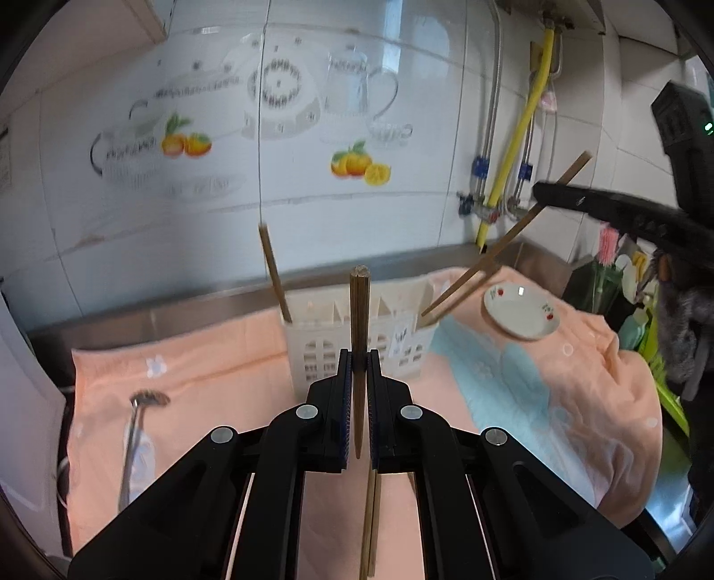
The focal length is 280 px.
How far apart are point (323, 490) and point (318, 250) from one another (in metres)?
0.333

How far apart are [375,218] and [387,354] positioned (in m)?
0.218

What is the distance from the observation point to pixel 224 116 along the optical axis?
0.827 ft

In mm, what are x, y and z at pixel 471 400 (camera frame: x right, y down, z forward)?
(166, 168, 362)

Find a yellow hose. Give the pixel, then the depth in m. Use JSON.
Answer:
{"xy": [522, 133], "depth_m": 0.389}

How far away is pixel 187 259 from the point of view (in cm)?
32.4

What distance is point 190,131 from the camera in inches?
9.51

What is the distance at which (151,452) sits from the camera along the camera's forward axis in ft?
0.736

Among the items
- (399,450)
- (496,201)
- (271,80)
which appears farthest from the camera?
(496,201)

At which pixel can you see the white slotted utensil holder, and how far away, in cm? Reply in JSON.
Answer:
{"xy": [321, 336], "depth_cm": 28.3}

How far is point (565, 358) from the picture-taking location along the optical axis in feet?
1.379

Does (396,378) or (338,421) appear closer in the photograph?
(338,421)

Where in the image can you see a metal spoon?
(133, 428)

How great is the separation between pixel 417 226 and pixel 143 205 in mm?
439

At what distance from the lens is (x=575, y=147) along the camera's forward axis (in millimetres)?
415

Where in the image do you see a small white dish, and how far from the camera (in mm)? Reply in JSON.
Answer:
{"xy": [520, 309], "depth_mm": 541}

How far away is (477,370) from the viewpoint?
0.411 meters

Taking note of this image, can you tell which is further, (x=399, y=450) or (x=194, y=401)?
(x=194, y=401)

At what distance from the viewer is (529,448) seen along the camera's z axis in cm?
28.1

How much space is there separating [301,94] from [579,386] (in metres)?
0.640

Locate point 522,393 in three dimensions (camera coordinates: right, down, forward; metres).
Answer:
(0.264, 0.171, 0.365)

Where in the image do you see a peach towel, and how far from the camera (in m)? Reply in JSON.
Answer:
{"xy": [222, 357], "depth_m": 0.360}

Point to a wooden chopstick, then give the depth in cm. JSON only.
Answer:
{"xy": [359, 321], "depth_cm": 10.9}
